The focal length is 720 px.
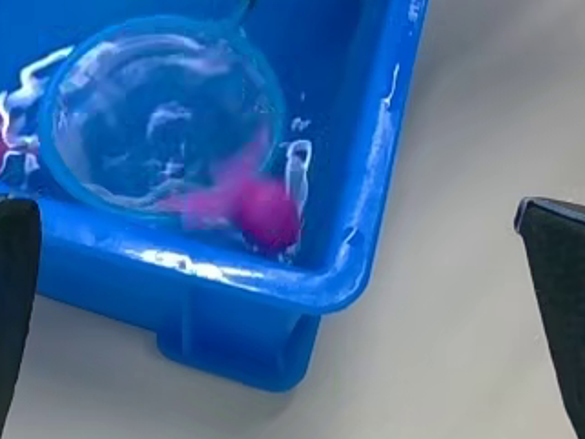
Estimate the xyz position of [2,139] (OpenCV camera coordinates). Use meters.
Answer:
(-0.093, -0.026, 0.225)

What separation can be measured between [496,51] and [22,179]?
0.210 meters

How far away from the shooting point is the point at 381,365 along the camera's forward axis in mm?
234

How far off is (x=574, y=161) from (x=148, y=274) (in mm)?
196

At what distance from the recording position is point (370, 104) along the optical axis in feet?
0.624

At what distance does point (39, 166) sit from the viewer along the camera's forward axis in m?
0.219

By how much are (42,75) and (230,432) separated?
0.439 feet

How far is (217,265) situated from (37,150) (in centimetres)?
9.3

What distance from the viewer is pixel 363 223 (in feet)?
0.560

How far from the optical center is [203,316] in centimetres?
18.7

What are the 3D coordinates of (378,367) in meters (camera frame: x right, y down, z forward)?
(0.027, 0.048, 0.233)

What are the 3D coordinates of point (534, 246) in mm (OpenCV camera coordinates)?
(32, 4, 98)

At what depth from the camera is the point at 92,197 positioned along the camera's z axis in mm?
202

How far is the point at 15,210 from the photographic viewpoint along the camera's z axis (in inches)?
3.35

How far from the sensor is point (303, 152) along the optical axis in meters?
0.242

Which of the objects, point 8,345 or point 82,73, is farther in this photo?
point 82,73

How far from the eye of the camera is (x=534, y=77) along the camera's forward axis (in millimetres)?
319
